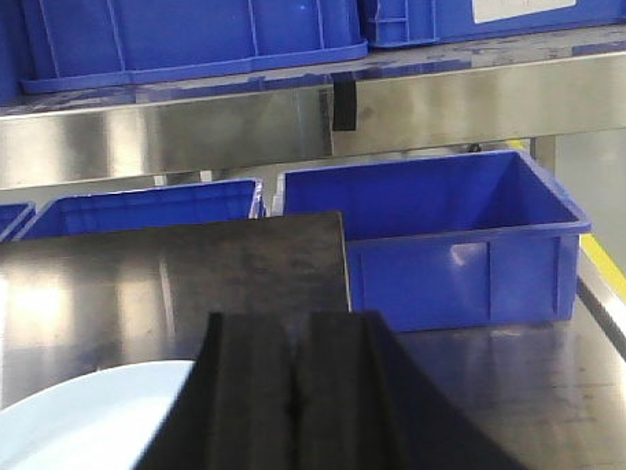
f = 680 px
Query: Determine whether pixel (326,14) is positioned farther from the camera than pixel (352,340). (yes/no)
Result: Yes
Query: Which would the camera see as farther away: pixel (24,18) or pixel (61,353)?
Result: pixel (24,18)
Query: Tell me how far it is between pixel (326,14) and pixel (24,18). (Unit: centimetres) Just the number.
Result: 29.0
Query: What's the straight distance from pixel (608,322) over to pixel (352,340), in centimetres? Just the number.
Result: 117.9
Query: Is pixel (386,333) at a shallower depth than pixel (408,241)? (yes/no)
Result: Yes
Query: distance camera pixel (608,322)
(Unit: centimetres) Just the number.
Result: 117.6
